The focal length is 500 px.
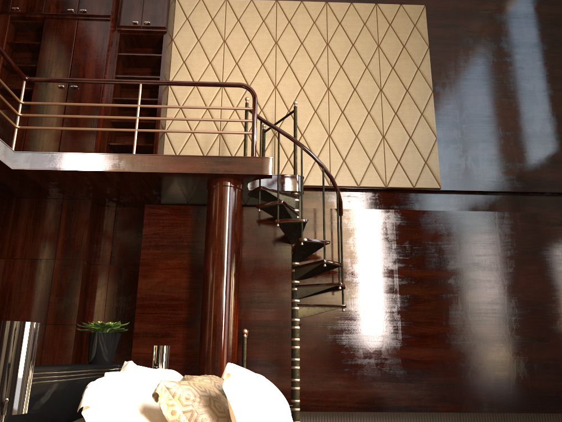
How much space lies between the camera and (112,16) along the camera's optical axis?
540 centimetres

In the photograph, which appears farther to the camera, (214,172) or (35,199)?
(35,199)

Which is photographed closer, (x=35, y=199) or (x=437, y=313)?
(x=437, y=313)

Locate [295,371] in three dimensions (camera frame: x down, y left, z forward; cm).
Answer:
(137, -12, 428)

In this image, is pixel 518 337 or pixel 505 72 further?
pixel 505 72

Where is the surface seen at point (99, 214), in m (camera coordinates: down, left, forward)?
(0.03, 1.88, 5.19)

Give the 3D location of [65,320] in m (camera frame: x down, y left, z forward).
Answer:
(1.02, 2.00, 4.65)

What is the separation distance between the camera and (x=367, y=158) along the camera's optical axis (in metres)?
5.50

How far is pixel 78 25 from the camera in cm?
533

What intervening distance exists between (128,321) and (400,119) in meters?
3.61

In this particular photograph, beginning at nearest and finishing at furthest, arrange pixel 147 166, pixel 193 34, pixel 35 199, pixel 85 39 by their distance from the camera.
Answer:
pixel 147 166, pixel 35 199, pixel 85 39, pixel 193 34

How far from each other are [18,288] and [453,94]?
5.04 meters

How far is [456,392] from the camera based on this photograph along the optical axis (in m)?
4.31

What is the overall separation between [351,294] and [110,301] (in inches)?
93.1

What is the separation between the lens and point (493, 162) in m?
5.58

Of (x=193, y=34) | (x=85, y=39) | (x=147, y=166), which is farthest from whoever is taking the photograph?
(x=193, y=34)

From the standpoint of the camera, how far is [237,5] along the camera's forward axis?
6.00 metres

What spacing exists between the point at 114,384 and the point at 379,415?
155 inches

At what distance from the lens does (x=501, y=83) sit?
587 cm

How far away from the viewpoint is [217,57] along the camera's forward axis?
579cm

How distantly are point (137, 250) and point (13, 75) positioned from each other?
234 centimetres

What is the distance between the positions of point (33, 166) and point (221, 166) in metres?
1.58

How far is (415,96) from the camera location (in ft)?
18.8
